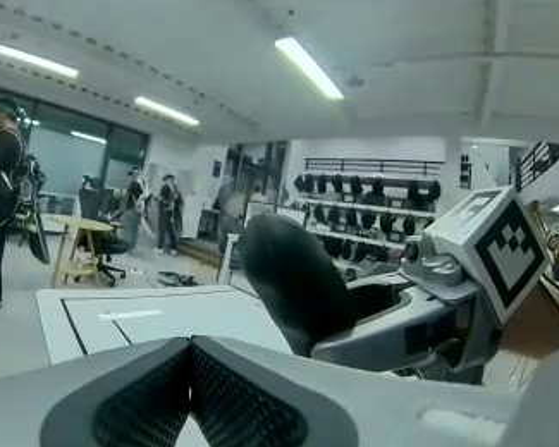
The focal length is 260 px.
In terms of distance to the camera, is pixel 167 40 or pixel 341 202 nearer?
pixel 167 40

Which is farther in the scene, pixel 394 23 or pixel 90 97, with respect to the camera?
pixel 90 97

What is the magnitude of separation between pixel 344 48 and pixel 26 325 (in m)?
3.731

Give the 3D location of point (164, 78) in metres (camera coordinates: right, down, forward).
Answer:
(-1.569, -2.156, 3.187)

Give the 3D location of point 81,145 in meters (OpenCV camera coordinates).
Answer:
(-3.548, -1.458, 3.690)

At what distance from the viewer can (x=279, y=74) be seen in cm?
306.9

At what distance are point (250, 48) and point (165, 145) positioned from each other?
2.684 metres

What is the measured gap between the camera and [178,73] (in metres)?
3.104

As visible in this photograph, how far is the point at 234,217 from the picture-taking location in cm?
491.2

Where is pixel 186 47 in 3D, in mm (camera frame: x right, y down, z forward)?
(-959, -2073, 2504)

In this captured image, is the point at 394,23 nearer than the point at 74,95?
Yes

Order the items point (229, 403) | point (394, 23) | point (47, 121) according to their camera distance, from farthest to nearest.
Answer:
1. point (47, 121)
2. point (394, 23)
3. point (229, 403)

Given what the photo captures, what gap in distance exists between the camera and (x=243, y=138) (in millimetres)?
4766

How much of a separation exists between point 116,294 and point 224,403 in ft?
1.833

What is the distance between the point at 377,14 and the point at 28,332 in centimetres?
365.7

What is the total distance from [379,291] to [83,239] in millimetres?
2695

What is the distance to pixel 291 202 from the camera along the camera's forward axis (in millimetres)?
4078

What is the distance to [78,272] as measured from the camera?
5.953 ft

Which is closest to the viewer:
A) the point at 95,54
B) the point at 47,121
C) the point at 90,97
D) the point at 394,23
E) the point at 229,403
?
the point at 229,403

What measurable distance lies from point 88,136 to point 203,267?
329.2 cm

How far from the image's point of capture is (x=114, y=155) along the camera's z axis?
400.9cm

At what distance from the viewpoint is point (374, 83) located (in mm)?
2991

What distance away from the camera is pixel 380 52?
242.4 cm
